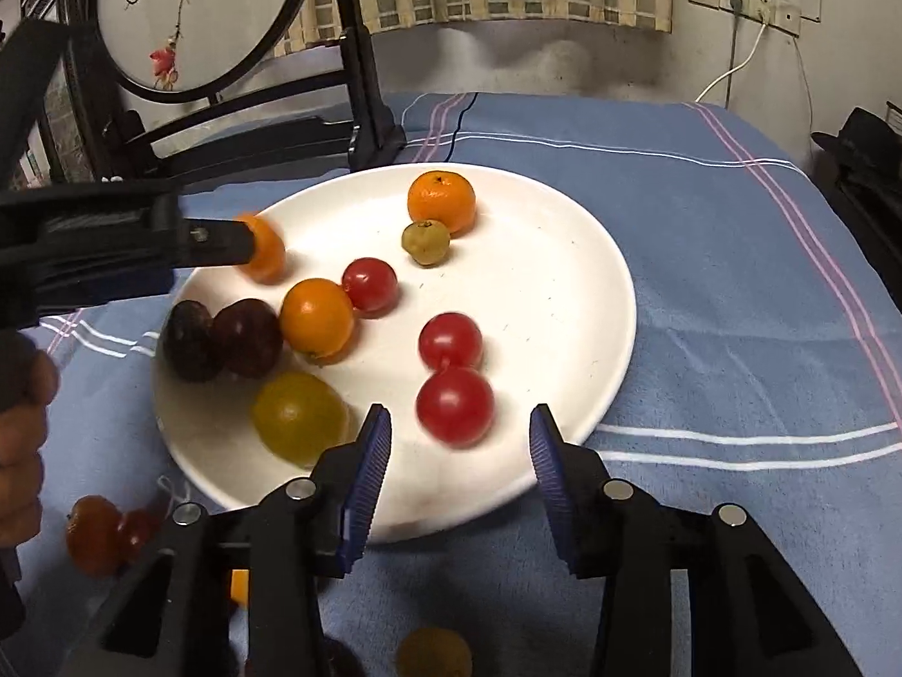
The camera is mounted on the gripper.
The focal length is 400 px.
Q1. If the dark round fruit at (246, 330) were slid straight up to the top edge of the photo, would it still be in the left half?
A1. yes

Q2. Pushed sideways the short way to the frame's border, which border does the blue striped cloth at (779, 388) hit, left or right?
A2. right

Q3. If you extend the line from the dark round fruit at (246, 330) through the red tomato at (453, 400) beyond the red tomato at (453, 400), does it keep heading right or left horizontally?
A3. right

